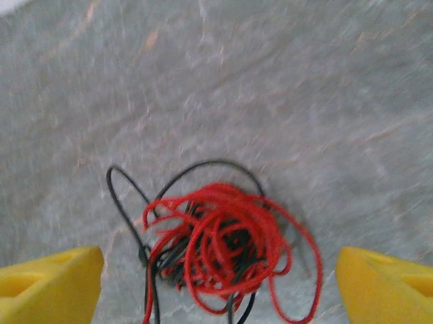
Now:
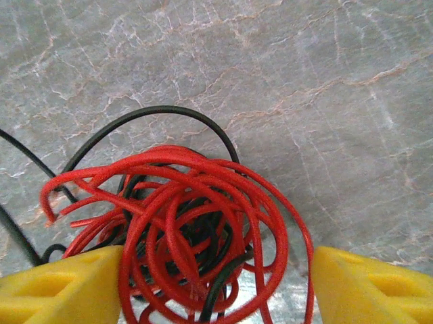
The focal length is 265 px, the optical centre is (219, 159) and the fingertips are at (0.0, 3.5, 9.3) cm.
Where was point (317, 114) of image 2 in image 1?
[325, 163]
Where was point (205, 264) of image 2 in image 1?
[239, 264]
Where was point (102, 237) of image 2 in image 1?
[173, 243]
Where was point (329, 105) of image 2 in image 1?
[335, 157]
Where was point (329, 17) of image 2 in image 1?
[335, 94]
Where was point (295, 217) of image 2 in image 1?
[308, 239]
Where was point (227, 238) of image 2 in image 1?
[254, 250]
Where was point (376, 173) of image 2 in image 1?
[371, 209]
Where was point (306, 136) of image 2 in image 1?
[317, 179]
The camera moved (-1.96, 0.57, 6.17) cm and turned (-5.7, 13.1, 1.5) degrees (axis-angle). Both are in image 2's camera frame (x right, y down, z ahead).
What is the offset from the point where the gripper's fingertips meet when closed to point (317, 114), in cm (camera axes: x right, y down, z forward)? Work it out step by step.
Same point in image 1: (325, 163)
Lens distortion: small
With the camera's turn undone = (325, 163) rotated by (5.7, -13.1, -1.5) degrees = (260, 135)
Disparity in x = 260 − 317 = -57 px
Pixels from centre = 260 − 219 = 41 px
Depth = (focal length × move right − pixels from centre × move ahead) / disparity = (265 × (-1.96) − 41 × 6.17) / (-57) = (-519.4 − 252.97) / (-57) = -772.37 / (-57) = 13.6 cm
Right of the camera = (x − centre x) × depth / focal length = (317 − 219) × 13.6 / 265 = 5.0 cm
Down from the camera = (y − centre y) × depth / focal length = (114 − 159) × 13.6 / 265 = -2.3 cm
From the fingertips = (right, down, depth) − fingertips = (5.0, -2.3, 13.6) − (0.0, 3.5, 9.3) = (5.0, -5.8, 4.3) cm
Between the fingers? no
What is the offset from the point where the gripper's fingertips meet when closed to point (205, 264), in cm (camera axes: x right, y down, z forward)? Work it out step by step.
Same point in image 1: (239, 264)
Lens distortion: small
With the camera's turn undone = (239, 264) rotated by (5.7, -13.1, -1.5) degrees = (181, 235)
Disparity in y = 235 − 264 = -29 px
Pixels from centre = 235 − 159 = 76 px
Depth = (focal length × move down − pixels from centre × move ahead) / disparity = (265 × 0.57 − 76 × 6.17) / (-29) = (151.05 − 468.92) / (-29) = -317.87 / (-29) = 11.0 cm
Right of the camera = (x − centre x) × depth / focal length = (205 − 219) × 11.0 / 265 = -0.6 cm
Down from the camera = (y − centre y) × depth / focal length = (264 − 159) × 11.0 / 265 = 4.4 cm
From the fingertips = (right, down, depth) − fingertips = (-0.6, 4.4, 11.0) − (0.0, 3.5, 9.3) = (-0.6, 0.9, 1.7) cm
Between the fingers? maybe
